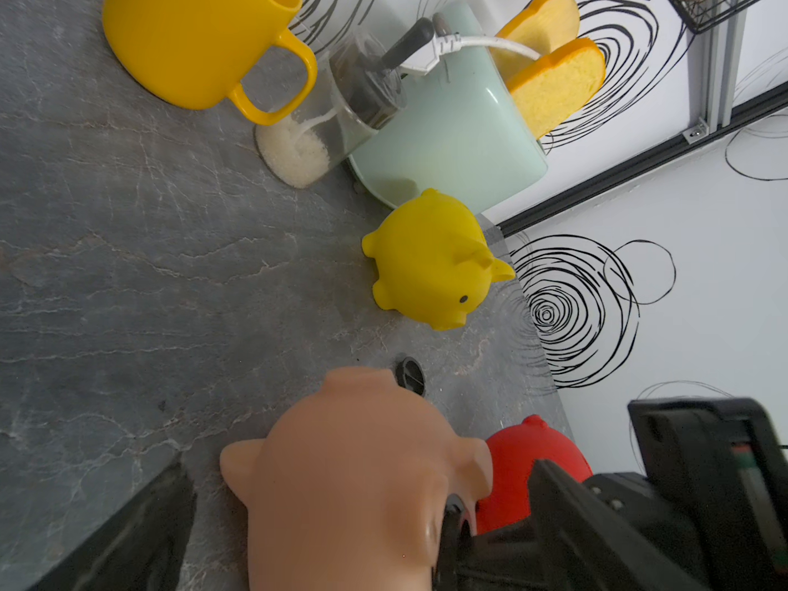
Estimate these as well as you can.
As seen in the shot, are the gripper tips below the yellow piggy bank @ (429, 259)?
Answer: yes
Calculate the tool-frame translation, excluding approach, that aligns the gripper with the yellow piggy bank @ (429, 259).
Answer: right 0.059 m; down 0.052 m
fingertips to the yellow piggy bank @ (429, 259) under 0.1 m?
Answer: no
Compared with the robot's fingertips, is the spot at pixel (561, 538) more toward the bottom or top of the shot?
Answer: bottom
